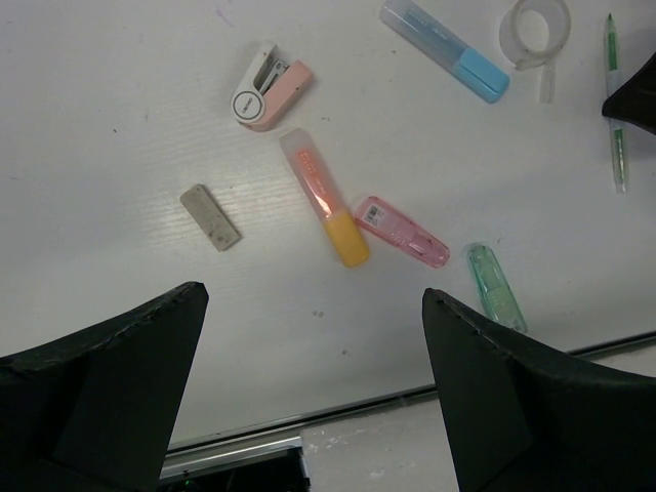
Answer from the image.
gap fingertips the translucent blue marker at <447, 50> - 25.8 cm
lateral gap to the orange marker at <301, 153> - 1.6 cm to the left
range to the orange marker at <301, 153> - 31.7 cm
